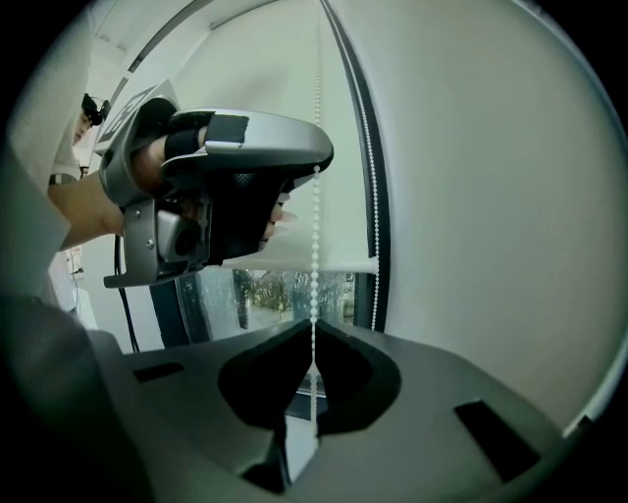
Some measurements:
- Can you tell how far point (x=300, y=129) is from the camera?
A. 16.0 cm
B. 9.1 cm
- B
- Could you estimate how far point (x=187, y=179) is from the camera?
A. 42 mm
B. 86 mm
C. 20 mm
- B
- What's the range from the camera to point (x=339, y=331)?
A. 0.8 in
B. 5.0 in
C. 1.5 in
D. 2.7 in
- D
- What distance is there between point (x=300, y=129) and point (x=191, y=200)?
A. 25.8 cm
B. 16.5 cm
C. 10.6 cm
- C
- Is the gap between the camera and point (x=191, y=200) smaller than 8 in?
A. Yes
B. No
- A
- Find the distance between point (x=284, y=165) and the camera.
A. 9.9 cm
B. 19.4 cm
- A
